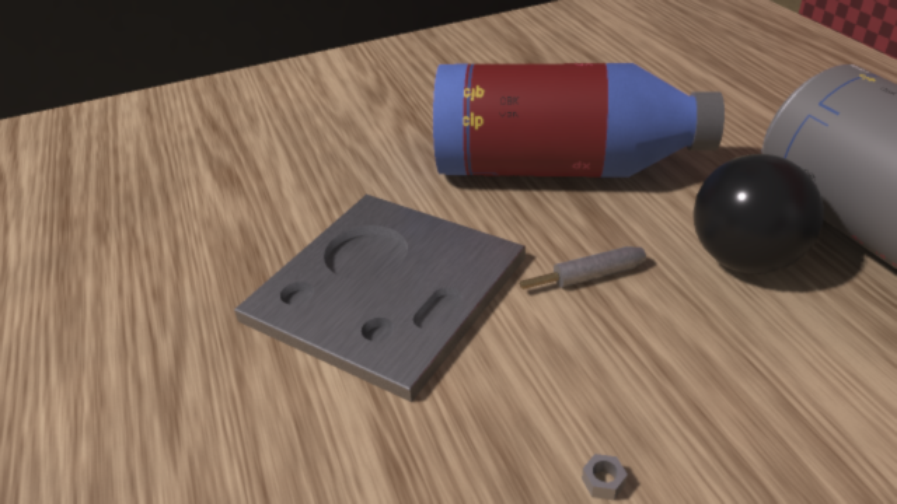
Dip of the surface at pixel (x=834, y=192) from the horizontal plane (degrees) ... 89
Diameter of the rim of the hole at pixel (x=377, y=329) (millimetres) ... 14
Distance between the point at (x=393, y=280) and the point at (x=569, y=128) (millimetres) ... 115
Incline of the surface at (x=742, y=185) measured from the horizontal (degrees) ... 35
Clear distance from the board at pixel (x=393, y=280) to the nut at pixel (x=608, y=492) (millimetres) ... 70
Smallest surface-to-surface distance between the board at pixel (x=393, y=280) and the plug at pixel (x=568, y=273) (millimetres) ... 8
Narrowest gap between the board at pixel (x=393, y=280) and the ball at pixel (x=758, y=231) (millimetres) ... 76
